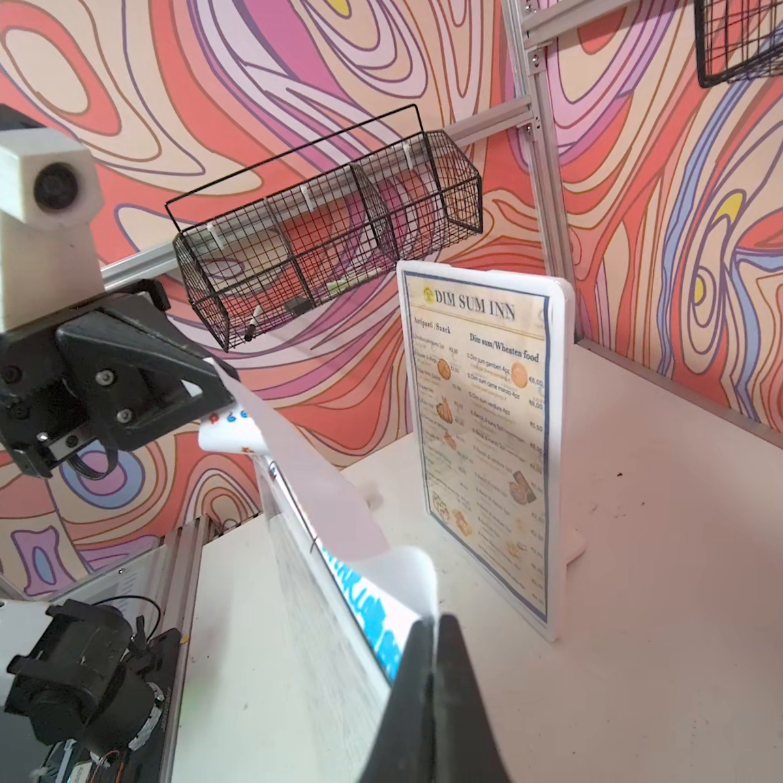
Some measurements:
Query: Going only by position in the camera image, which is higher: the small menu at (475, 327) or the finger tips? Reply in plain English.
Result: In the camera image, the small menu at (475, 327) appears higher than the finger tips.
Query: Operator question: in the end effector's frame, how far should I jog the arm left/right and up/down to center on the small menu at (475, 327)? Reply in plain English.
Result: To line the gripper up with the small menu at (475, 327) in its own frame, it should move 2.8 centimetres right and 3.5 centimetres down.
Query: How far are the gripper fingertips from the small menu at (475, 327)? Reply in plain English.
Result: The separation between the fingertips and the small menu at (475, 327) measures 30.2 centimetres.
